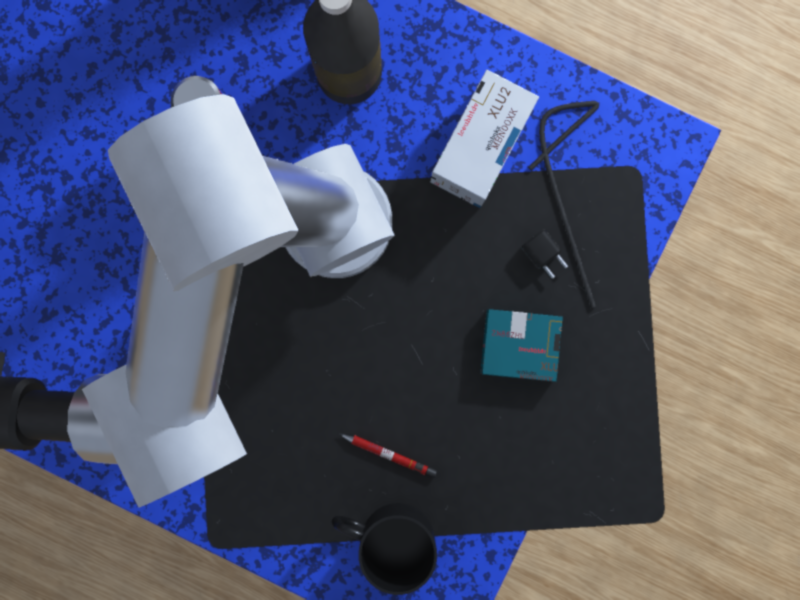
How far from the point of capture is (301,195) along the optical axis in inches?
36.52

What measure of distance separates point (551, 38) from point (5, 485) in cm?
130.1

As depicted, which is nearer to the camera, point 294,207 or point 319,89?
point 294,207

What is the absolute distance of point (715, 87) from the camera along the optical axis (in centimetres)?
212.3

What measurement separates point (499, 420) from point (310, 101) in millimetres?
427

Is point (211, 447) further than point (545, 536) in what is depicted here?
No

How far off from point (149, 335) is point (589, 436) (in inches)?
24.65

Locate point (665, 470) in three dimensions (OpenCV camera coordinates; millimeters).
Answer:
(487, 313, 2097)

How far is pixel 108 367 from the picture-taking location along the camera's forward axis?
1309mm

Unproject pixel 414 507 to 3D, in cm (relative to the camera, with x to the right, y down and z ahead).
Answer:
(1.6, 23.6, 130.0)

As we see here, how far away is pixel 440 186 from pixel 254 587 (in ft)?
3.50

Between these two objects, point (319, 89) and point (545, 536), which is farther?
point (545, 536)

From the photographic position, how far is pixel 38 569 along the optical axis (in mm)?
2090

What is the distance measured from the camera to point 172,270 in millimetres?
777

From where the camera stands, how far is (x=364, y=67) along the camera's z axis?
1.17m

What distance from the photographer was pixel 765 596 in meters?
2.09

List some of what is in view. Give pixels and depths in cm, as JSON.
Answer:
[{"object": "box", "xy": [521, 345], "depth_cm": 128.2}]

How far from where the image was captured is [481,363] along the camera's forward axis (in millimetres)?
1305
